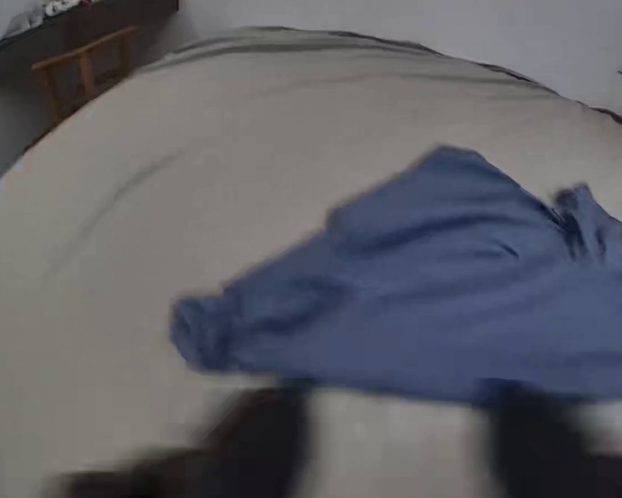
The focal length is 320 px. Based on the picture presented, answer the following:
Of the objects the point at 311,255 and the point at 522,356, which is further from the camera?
the point at 311,255

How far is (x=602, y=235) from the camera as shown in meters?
0.31

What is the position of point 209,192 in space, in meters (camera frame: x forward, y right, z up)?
(0.399, -0.132, 0.069)

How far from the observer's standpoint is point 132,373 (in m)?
0.24

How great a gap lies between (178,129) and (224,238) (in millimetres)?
301

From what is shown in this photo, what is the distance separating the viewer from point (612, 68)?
2.394 ft

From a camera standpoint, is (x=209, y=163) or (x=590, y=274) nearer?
(x=590, y=274)

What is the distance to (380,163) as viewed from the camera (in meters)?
0.45

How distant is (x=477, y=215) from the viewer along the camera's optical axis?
35.7 cm

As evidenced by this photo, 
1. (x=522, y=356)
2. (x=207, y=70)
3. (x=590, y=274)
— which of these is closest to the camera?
(x=522, y=356)

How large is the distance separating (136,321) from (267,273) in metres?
0.14

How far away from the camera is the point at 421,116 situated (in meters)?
0.57

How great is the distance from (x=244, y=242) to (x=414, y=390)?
22.3 centimetres

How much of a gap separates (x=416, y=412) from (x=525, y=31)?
4.317ft

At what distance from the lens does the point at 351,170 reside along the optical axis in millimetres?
434

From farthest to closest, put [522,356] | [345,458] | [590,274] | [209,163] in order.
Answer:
[209,163]
[590,274]
[522,356]
[345,458]

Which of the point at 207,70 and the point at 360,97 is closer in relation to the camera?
the point at 360,97

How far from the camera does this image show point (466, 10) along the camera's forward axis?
0.84 m

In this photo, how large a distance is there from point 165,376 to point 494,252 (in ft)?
1.17

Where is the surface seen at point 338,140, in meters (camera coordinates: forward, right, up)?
(0.486, 0.038, 0.171)

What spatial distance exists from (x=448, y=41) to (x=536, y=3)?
1.270ft

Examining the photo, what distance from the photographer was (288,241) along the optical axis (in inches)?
13.53

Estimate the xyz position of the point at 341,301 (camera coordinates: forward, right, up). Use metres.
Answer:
(0.286, 0.027, -0.047)
